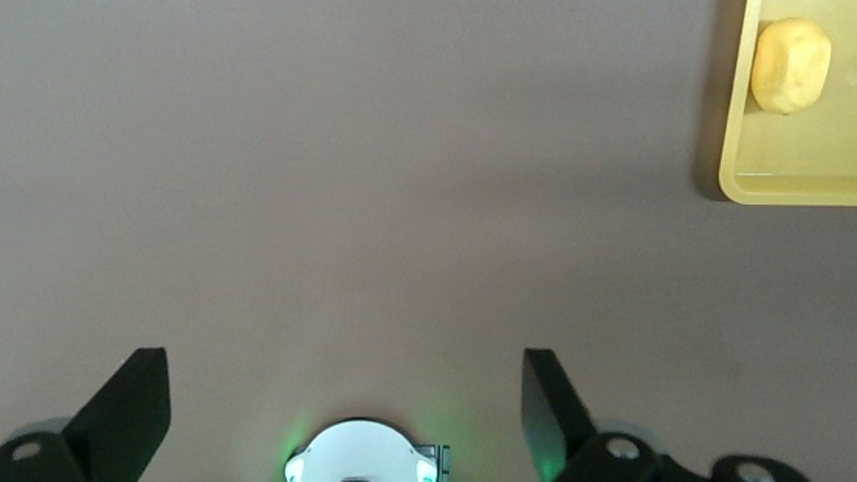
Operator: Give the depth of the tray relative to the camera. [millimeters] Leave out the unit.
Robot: 615
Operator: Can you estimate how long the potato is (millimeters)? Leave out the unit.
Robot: 91
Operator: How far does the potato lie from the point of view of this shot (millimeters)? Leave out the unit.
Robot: 565
